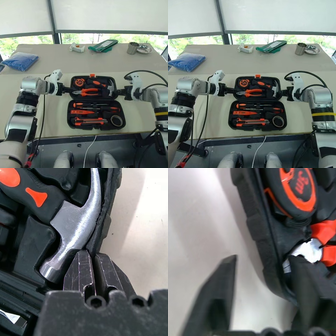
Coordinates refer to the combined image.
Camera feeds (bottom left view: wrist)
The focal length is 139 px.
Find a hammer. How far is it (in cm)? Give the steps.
Pixel: (76, 227)
Edge pixels: (41, 273), (100, 183)
Span in pixels = √((100 − 41)² + (273 − 183)²) = 108 px
Real span ≈ 7.3 cm
Distance = focal length × real span / span in pixels = 139 × 7.3 / 108 = 9.4 cm
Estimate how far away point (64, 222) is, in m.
0.095
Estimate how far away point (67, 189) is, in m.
0.107
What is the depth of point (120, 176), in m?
0.102
